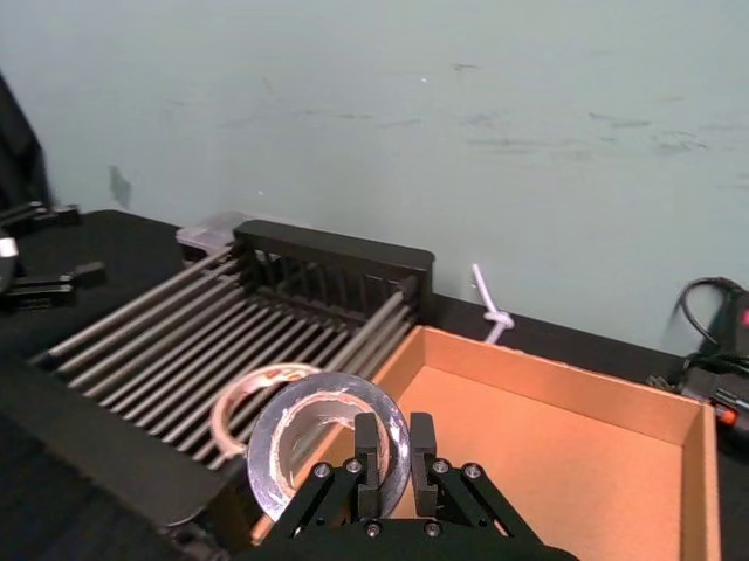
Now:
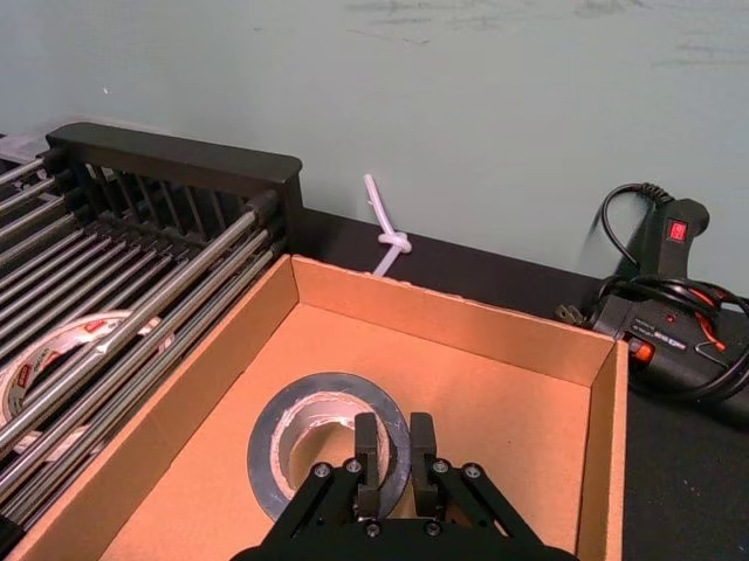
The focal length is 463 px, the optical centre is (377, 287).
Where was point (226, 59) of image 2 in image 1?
[367, 174]
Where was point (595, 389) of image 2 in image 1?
[686, 448]
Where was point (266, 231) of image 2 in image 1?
[407, 307]
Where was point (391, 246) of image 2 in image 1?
[496, 322]
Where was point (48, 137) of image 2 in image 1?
[235, 231]
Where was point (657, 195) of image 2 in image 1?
[730, 287]
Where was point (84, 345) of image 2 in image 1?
[266, 388]
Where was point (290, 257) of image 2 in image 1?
[422, 328]
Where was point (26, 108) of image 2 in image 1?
[192, 204]
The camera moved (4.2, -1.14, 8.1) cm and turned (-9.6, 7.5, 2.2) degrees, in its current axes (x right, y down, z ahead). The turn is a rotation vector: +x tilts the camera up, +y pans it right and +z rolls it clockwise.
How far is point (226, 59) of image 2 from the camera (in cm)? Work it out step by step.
Match in image 1: (367, 174)
Lens distortion: small
With the camera's turn undone = (367, 174) rotated by (9.6, -7.5, -2.2) degrees = (297, 87)
Disparity in x = 297 − 226 = 71 px
Pixels from centre = 297 − 377 = -80 px
Depth = (focal length × move right − pixels from centre × move ahead) / disparity = (463 × 4.2 − (-80) × 8.1) / 71 = (1944.6 − (-648)) / 71 = 2592.6 / 71 = 36.5 cm
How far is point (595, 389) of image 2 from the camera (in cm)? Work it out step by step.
Match in image 1: (686, 448)
Lens distortion: small
With the camera's turn undone = (686, 448) rotated by (9.6, -7.5, -2.2) degrees = (599, 347)
Disparity in y = 347 − 389 = -42 px
Pixels from centre = 347 − 287 = 60 px
Depth = (focal length × move down − pixels from centre × move ahead) / disparity = (463 × (-1.14) − 60 × 8.1) / (-42) = (-527.82 − 486) / (-42) = -1013.82 / (-42) = 24.1 cm
